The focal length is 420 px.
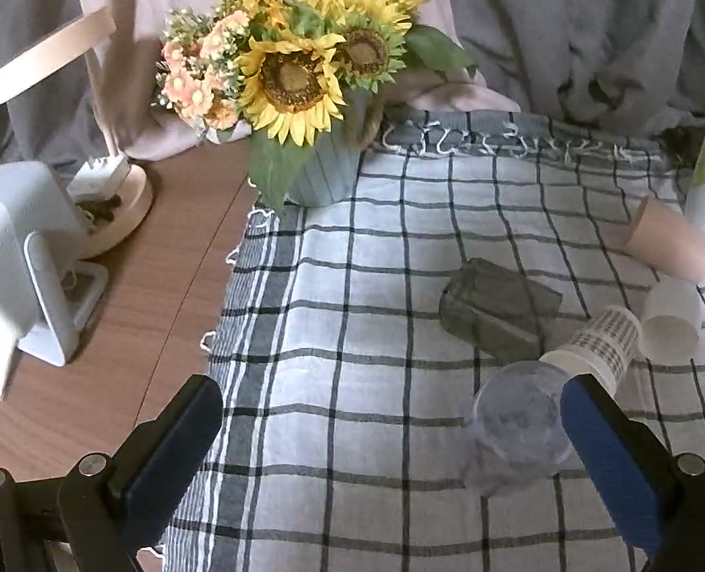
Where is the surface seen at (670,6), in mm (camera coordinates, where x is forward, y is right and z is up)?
(276, 349, 311)

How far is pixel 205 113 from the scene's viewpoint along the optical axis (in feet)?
0.952

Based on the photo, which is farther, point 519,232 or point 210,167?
point 210,167

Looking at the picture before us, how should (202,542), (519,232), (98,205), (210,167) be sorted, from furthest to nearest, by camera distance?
(210,167) → (98,205) → (519,232) → (202,542)

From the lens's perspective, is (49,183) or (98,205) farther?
(98,205)

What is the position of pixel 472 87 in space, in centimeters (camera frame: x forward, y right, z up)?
(53.2, 17.1, 28.9)

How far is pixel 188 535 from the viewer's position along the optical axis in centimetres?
26.8

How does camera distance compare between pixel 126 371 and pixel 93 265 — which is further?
pixel 93 265

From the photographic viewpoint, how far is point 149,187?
524mm

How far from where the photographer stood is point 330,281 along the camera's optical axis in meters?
0.411

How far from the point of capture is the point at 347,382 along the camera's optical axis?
344 mm

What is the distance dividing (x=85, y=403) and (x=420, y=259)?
385 mm

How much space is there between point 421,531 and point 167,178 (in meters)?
0.563

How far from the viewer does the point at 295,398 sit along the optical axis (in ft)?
1.111

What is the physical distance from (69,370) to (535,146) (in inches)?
25.55

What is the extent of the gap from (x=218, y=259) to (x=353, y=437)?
0.253 m

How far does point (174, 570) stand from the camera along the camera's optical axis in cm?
24.8

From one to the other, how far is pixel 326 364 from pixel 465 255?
0.185 m

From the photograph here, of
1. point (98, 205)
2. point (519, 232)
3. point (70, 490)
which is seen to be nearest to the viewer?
point (70, 490)

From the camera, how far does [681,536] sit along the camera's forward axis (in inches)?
1.71

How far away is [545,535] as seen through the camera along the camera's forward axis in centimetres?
24.4

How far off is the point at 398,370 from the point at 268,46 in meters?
0.281

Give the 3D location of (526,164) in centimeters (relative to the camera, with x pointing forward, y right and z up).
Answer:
(50.0, 23.1, 16.2)
